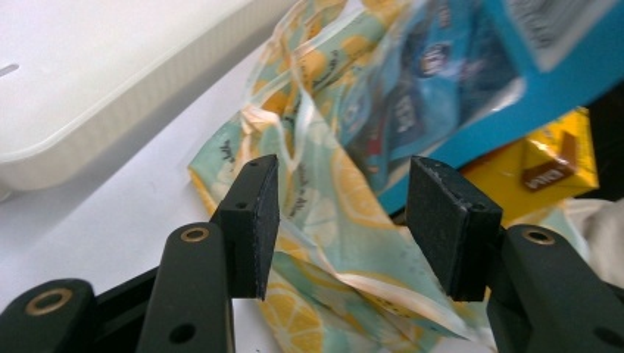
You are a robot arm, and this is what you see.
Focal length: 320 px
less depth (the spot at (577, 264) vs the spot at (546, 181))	The spot at (577, 264).
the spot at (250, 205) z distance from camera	0.08m.
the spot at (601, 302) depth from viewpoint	0.05m.
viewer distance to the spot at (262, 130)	0.15m.
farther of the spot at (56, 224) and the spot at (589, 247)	The spot at (589, 247).
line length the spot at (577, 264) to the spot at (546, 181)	0.10m.
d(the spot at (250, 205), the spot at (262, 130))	0.08m.
